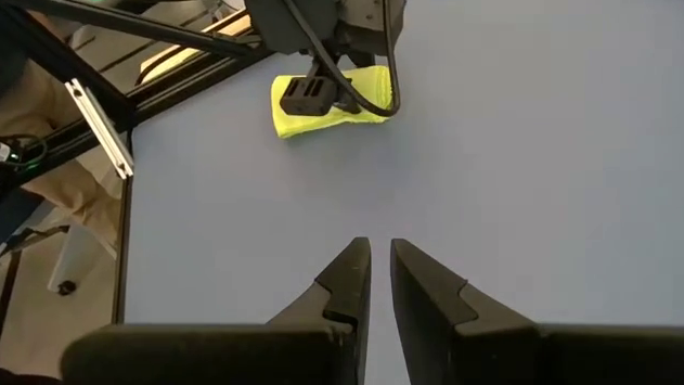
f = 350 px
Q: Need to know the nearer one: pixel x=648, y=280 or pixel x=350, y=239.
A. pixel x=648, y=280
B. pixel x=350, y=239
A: A. pixel x=648, y=280
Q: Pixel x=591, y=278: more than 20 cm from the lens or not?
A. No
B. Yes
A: B. Yes
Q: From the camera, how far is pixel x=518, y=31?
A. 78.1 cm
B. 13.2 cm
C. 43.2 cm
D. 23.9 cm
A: C. 43.2 cm
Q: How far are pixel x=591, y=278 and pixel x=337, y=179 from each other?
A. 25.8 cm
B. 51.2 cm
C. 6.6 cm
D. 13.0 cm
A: A. 25.8 cm
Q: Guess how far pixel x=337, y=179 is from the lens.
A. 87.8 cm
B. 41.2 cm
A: B. 41.2 cm
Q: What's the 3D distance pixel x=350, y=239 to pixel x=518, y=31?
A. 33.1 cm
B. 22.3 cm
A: A. 33.1 cm
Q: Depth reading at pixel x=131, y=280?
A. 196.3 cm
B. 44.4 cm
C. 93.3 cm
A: B. 44.4 cm
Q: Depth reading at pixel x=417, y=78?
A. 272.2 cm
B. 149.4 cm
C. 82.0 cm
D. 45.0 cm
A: D. 45.0 cm
